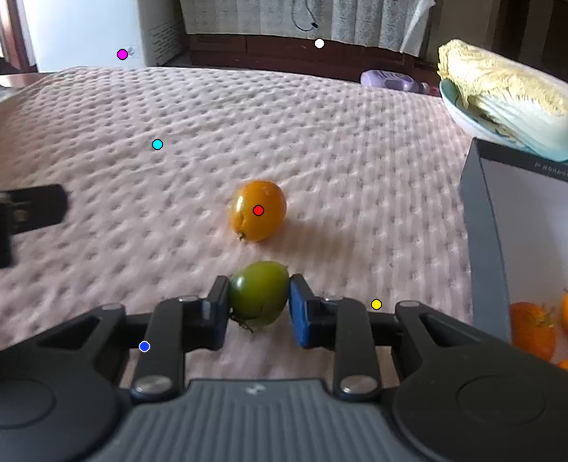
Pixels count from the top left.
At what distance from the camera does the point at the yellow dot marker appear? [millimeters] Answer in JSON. {"result_mm": 183}
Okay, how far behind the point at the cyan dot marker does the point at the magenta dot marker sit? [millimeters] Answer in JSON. {"result_mm": 1180}
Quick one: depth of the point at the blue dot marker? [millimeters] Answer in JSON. {"result_mm": 68}
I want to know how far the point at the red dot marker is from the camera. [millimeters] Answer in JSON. {"result_mm": 199}
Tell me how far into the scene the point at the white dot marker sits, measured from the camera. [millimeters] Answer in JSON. {"result_mm": 1469}
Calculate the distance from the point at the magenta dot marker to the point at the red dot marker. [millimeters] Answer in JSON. {"result_mm": 1732}
